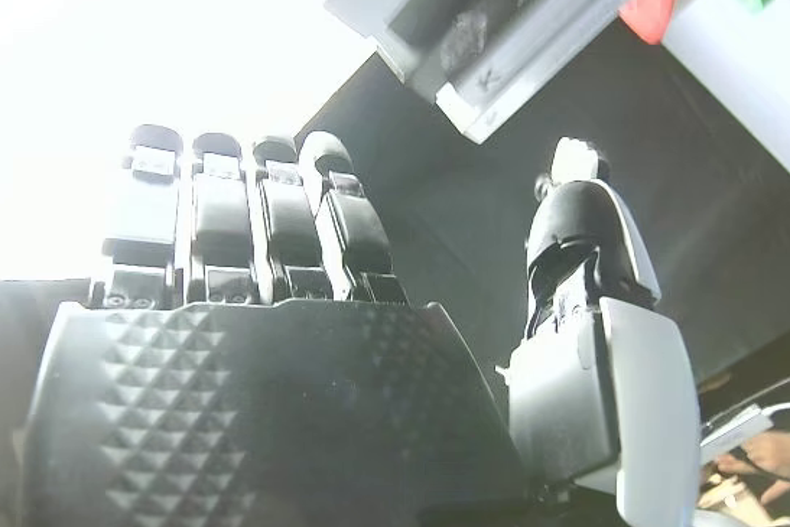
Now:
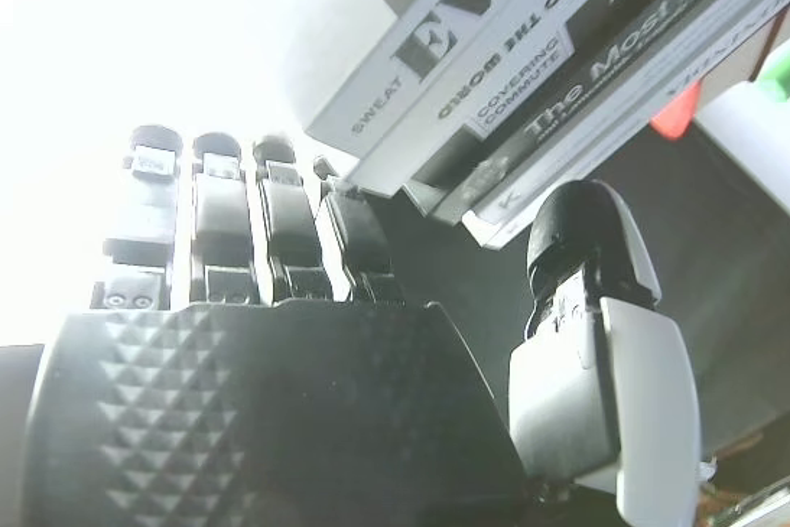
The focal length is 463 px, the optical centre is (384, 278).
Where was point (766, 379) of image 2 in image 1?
[737, 316]
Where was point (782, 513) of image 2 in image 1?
[750, 425]
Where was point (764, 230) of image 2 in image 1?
[739, 168]
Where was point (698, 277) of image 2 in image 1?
[674, 218]
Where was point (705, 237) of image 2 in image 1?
[681, 177]
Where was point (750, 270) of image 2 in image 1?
[724, 209]
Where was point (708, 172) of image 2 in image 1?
[685, 110]
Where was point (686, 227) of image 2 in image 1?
[663, 167]
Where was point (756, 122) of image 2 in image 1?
[733, 45]
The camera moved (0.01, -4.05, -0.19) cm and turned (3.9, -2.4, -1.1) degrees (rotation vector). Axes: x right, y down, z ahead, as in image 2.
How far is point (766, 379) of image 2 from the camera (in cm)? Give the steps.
Same point in image 1: (737, 316)
Lens distortion: too large to triangulate
Depth by eye ≈ 76.7 cm
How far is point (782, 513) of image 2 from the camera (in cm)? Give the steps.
Same point in image 1: (750, 425)
Lens distortion: too large to triangulate
Depth by eye ≈ 43.8 cm
